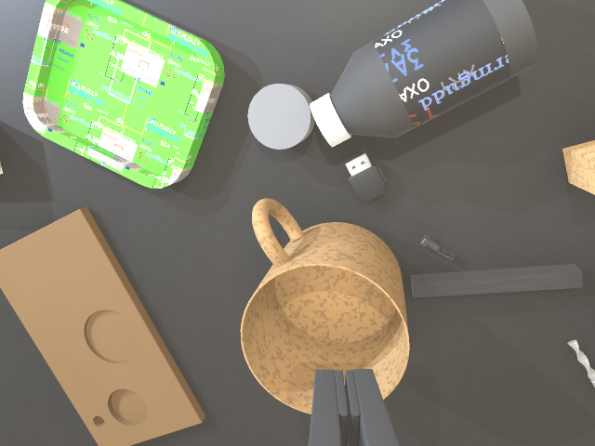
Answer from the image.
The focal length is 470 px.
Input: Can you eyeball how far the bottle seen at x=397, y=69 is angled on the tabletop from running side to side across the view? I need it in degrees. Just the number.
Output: 29
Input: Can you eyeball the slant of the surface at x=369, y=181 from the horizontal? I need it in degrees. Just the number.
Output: 0
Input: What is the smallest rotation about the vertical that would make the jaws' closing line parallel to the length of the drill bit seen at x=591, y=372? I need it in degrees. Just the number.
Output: 57
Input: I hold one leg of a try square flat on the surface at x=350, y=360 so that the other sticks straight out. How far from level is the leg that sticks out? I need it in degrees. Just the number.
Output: 1
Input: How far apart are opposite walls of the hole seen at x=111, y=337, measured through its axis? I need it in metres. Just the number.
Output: 0.05
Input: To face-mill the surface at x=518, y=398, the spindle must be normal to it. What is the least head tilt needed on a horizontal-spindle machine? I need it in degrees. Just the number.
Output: 90
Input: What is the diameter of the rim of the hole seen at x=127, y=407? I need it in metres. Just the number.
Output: 0.04
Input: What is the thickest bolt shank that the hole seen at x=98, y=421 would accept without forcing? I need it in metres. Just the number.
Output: 0.01
